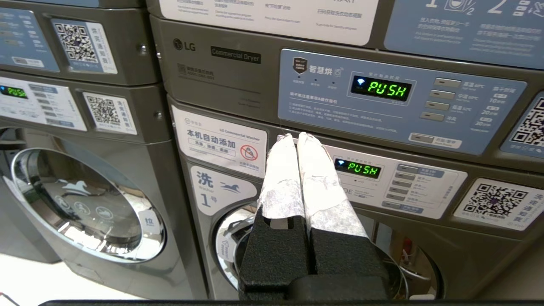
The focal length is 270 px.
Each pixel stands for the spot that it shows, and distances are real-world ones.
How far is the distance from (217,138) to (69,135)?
38.9cm

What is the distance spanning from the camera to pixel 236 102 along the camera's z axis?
1.393ft

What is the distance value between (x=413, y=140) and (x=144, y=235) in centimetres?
76.8

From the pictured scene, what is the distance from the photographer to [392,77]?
0.332 metres

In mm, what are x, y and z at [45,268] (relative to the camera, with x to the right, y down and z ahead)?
(-1038, 527, 1245)

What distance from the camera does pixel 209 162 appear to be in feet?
1.752

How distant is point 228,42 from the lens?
37.2cm

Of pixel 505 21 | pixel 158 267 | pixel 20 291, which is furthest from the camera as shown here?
pixel 20 291

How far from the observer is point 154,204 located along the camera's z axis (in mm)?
721

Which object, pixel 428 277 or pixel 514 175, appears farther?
pixel 428 277

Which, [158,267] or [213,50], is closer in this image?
[213,50]

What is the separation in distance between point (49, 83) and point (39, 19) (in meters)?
0.128

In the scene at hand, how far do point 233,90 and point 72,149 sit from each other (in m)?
0.503

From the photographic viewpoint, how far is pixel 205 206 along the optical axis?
63.0cm

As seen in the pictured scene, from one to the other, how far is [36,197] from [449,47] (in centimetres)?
112.7

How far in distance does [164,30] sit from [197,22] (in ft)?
0.203

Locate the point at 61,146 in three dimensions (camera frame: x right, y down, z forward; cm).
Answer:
(-51.7, -1.5, 66.8)

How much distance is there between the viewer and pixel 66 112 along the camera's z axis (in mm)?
576

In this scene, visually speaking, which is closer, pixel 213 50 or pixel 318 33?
pixel 318 33

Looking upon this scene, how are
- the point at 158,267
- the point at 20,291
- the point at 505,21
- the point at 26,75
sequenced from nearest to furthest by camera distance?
1. the point at 505,21
2. the point at 26,75
3. the point at 158,267
4. the point at 20,291

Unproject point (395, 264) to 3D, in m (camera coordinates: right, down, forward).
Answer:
(0.252, 0.229, 0.559)

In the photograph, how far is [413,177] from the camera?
0.410 metres

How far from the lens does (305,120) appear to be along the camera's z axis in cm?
40.4
